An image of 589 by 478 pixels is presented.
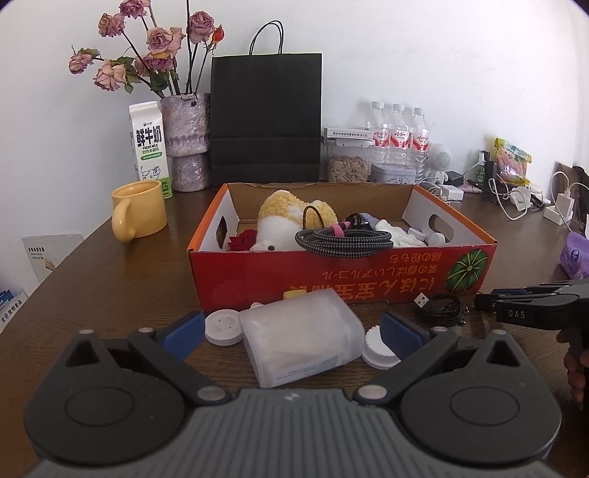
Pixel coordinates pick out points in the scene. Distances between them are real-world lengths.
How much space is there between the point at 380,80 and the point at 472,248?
0.59 m

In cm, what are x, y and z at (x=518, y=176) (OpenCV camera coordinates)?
(79.6, -24.3, 70.3)

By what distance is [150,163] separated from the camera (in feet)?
1.77

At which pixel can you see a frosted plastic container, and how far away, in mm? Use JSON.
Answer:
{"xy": [298, 343], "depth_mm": 186}

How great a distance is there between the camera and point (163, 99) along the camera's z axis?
0.52 metres

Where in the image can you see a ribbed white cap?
(379, 350)

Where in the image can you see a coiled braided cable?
(341,240)

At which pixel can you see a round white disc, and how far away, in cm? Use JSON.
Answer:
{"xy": [223, 327], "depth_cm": 23.5}

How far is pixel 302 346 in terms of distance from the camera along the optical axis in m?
0.18

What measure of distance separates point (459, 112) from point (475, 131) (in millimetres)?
88

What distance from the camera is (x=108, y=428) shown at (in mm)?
38

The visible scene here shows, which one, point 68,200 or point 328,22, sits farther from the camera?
point 68,200

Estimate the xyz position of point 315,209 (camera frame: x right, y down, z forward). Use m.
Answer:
(0.027, -0.043, 0.322)

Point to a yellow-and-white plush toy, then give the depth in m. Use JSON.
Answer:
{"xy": [290, 220], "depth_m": 0.311}

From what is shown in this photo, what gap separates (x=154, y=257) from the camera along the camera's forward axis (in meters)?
0.36

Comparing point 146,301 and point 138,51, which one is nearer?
point 146,301

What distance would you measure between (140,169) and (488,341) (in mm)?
645

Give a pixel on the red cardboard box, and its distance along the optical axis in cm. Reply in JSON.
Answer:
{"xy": [331, 275], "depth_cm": 24.7}

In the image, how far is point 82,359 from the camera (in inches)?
2.63

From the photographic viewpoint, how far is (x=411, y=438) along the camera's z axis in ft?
0.14

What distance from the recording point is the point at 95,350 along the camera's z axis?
68mm

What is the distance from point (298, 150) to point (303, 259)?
43.2cm
